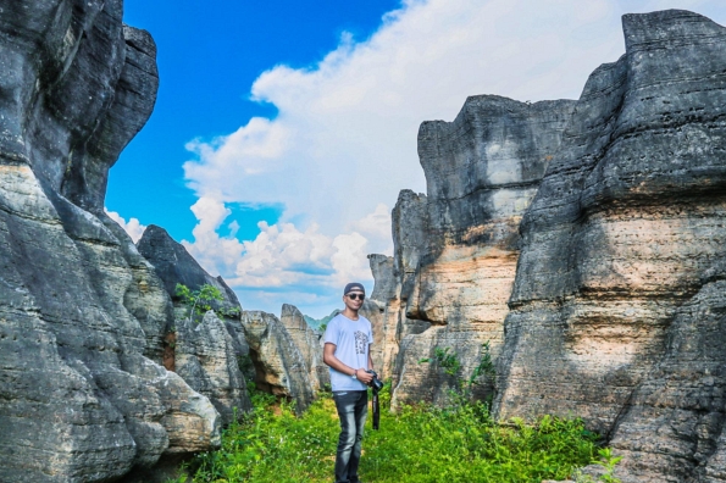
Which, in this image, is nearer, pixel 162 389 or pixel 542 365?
pixel 162 389

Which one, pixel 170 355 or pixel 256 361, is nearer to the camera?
pixel 170 355

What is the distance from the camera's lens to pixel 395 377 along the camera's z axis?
54.4ft

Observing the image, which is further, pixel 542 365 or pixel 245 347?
pixel 245 347

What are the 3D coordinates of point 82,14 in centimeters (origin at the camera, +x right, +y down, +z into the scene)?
(-466, -376, 758)

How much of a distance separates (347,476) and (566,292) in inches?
183

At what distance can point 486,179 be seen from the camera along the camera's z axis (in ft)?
50.8

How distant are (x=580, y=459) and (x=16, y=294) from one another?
6949 millimetres

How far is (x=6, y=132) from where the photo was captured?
575cm

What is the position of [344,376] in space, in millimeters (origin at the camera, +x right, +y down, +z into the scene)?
(-261, 1723, 6106)

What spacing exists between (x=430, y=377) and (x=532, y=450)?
730cm

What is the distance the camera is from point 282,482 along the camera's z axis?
6190 mm

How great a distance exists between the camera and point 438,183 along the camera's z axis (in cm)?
1688

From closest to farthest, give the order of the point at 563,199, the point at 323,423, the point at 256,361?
the point at 563,199 < the point at 323,423 < the point at 256,361

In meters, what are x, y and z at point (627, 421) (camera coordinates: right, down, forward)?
(3.07, 2.13, 6.01)

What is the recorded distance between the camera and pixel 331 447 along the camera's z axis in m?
8.68

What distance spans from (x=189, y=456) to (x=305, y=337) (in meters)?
13.5

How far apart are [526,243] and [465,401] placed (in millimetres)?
3985

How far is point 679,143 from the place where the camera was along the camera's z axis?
7.44 meters

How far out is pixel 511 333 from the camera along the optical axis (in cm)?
907

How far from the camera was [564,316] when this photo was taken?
8.19 metres

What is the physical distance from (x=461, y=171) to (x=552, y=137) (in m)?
2.77

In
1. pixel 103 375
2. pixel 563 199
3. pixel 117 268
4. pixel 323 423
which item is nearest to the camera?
pixel 103 375
